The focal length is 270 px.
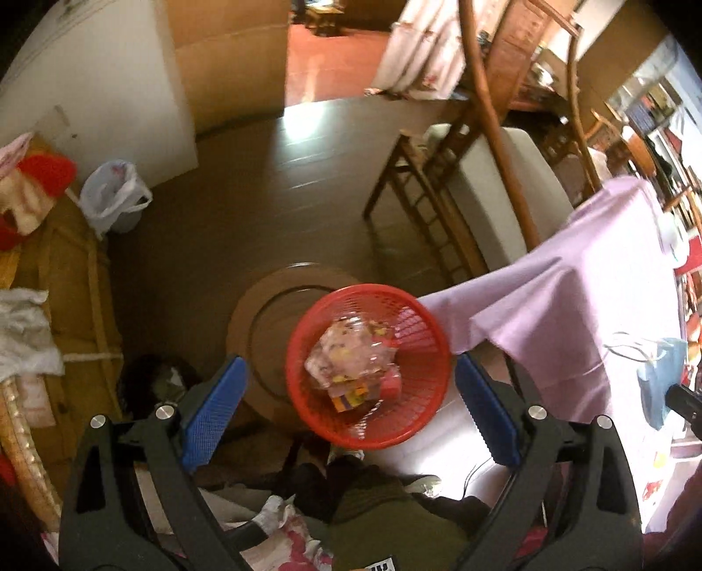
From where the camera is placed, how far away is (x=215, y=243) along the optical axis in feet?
3.05

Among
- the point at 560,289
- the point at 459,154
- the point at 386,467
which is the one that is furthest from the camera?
the point at 386,467

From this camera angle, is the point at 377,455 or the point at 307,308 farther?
the point at 377,455

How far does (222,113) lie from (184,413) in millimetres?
1557

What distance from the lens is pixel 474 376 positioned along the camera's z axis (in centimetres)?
9.2

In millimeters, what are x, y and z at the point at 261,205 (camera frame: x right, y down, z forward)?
(-362, -303, 1020)

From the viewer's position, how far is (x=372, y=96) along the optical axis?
4.723ft

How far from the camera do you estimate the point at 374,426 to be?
0.34m

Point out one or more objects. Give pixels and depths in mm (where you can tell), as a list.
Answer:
- wrapper (351,358): 377 mm
- dark floor (246,207): 1005 mm
- red basket (307,395)
- wooden chair (474,176): 550 mm
- lilac cloth (571,308): 179 mm

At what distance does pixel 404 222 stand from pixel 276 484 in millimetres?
1000

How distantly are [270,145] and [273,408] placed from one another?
1.15 meters

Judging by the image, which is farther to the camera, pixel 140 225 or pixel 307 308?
pixel 140 225

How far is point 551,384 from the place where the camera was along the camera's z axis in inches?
7.86

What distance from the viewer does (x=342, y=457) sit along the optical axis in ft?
2.21

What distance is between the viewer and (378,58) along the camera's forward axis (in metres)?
1.91

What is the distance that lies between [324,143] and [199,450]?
4.435ft

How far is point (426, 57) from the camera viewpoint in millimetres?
1247

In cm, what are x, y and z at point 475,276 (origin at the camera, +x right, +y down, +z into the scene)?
(28.5, -1.0, 57.2)
